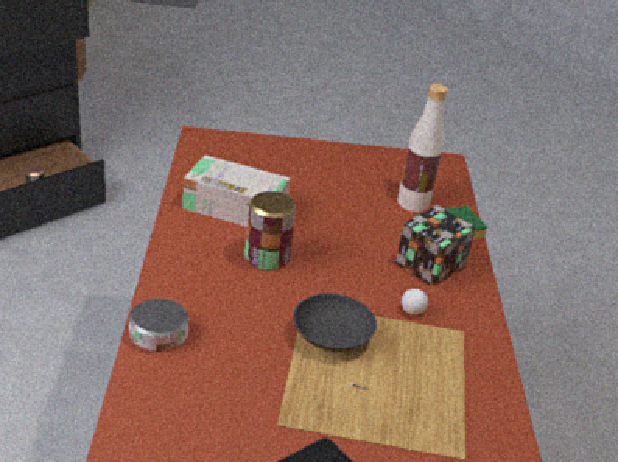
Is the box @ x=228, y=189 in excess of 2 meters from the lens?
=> No.
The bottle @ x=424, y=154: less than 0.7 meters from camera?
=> No.
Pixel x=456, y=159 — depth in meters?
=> I'd estimate 1.78 meters.
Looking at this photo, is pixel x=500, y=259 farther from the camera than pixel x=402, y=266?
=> Yes.
